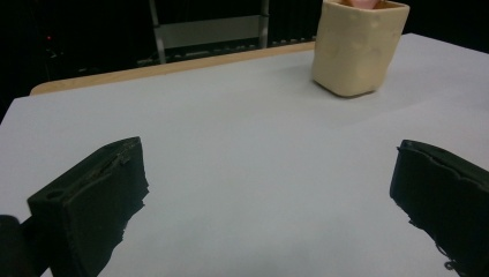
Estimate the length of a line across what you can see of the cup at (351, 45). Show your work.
Real size ≈ 10.0 cm
Endpoints: (316, 39), (393, 54)
Apparent size = √((393 − 316)² + (54 − 39)²) = 78 px
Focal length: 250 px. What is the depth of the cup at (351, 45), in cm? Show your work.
Distance = focal length × real size / apparent size = 250 × 10.0 / 78 = 32.1 cm
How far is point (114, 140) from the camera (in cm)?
26.5
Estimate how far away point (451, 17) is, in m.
0.854
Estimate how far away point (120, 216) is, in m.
0.071
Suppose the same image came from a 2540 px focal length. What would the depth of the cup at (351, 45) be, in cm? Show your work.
Distance = focal length × real size / apparent size = 2540 × 10.0 / 78 = 325.6 cm
